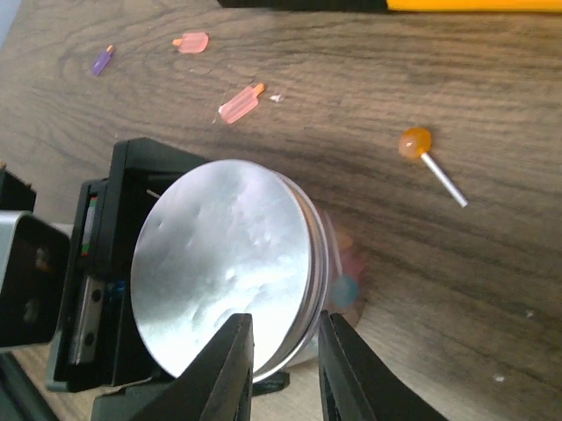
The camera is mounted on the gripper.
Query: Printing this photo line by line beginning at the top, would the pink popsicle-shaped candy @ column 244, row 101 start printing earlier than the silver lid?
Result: Yes.
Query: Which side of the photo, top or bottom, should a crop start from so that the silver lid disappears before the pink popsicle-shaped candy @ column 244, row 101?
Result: Bottom.
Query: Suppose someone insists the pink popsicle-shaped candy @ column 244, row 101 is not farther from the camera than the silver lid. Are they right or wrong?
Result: Wrong.
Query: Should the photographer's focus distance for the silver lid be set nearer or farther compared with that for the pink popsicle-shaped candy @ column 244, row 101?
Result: Nearer.
